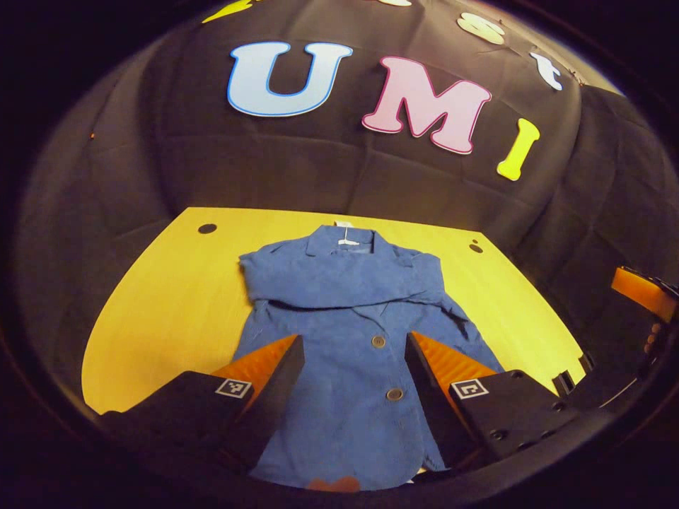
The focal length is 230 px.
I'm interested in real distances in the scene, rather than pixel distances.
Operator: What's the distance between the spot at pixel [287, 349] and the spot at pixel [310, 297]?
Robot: 224mm
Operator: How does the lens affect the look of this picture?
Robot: It gives a curved, fisheye look with dark edges around the view.
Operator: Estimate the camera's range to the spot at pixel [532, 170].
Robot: 578mm
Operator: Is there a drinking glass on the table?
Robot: No, there isn't.
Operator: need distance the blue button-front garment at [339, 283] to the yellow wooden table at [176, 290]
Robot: 312mm
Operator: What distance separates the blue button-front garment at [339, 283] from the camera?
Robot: 389mm
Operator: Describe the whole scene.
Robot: A blue button-front jacket lies on a yellow table with its sleeves folded across the front. Two black and orange gripper fingers reach in from the bottom. Behind the table hangs a dark cloth with large colorful letters on it.
